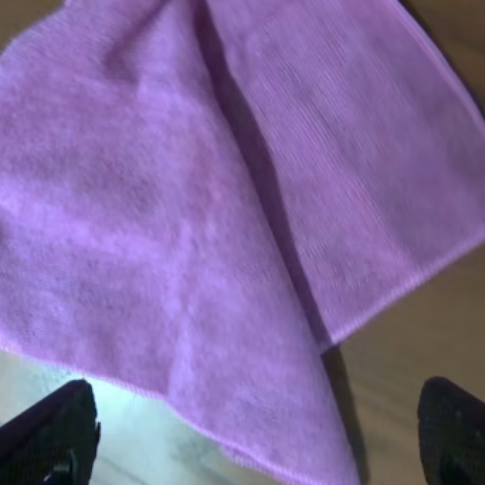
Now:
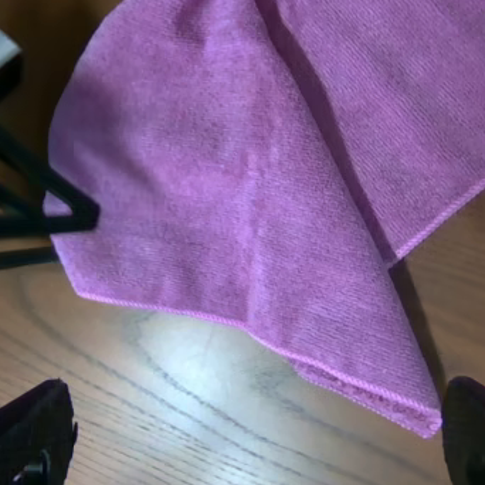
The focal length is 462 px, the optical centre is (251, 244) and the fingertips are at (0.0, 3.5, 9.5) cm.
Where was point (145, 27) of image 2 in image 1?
[66, 64]
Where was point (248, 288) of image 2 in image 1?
[172, 362]
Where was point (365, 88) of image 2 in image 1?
[314, 160]
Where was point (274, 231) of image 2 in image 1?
[205, 313]
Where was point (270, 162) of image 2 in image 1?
[205, 238]
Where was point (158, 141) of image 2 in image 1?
[77, 194]
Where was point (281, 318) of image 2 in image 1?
[207, 402]
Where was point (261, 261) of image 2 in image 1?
[189, 340]
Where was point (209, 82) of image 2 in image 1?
[141, 131]
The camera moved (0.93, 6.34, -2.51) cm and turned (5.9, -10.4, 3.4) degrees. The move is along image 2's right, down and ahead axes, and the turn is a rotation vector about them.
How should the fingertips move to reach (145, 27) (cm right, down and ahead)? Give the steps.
Match in image 1: (66, 64)
Lens distortion: small
Without the rotation = (66, 64) rotated by (-5.9, 10.4, -3.4) degrees = (154, 133)
Shift in y = 133 − 27 = 106 px
Pixels from centre = 133 − 244 = -111 px
Depth = (focal length × move down − pixels from centre × move ahead) ÷ shift = (462 × 6.34 − (-111) × (-2.51)) ÷ 106 = (2929.08 − 278.61) ÷ 106 = 2650.47 ÷ 106 = 25.0 cm
Right of the camera = (x − centre x) × depth ÷ focal length = (145 − 251) × 25.0 ÷ 462 = -5.7 cm
Down from the camera = (y − centre y) × depth ÷ focal length = (27 − 244) × 25.0 ÷ 462 = -11.7 cm
Offset = (right, down, depth) − fingertips = (-5.7, -11.7, 25.0) − (0.0, 3.5, 9.5) = (-5.7, -15.2, 15.5) cm
Would the fingertips close on that exact spot? no
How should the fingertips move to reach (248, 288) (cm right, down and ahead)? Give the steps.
Match in image 1: (172, 362)
Lens distortion: small
Without the rotation = (172, 362) rotated by (-5.9, 10.4, -3.4) degrees = (264, 414)
Shift in y = 414 − 288 = 126 px
Pixels from centre = 414 − 244 = 170 px
Depth = (focal length × move down − pixels from centre × move ahead) ÷ shift = (462 × 6.34 − 170 × (-2.51)) ÷ 126 = (2929.08 − (-426.7)) ÷ 126 = 3355.78 ÷ 126 = 26.6 cm
Right of the camera = (x − centre x) × depth ÷ focal length = (248 − 251) × 26.6 ÷ 462 = -0.2 cm
Down from the camera = (y − centre y) × depth ÷ focal length = (288 − 244) × 26.6 ÷ 462 = 2.5 cm
Offset = (right, down, depth) − fingertips = (-0.2, 2.5, 26.6) − (0.0, 3.5, 9.5) = (-0.2, -1.0, 17.1) cm
Would the fingertips close on that exact spot? no
